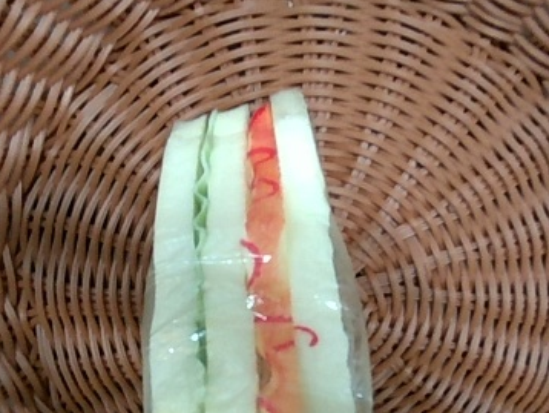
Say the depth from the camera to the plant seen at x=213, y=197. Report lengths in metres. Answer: I can't find the plant in this picture.
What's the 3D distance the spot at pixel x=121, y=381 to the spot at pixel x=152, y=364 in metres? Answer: 0.10 metres
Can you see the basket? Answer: yep
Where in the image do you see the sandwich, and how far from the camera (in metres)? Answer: x=256, y=381, 0.13 metres
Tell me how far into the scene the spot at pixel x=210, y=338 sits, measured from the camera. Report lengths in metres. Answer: 0.13 metres
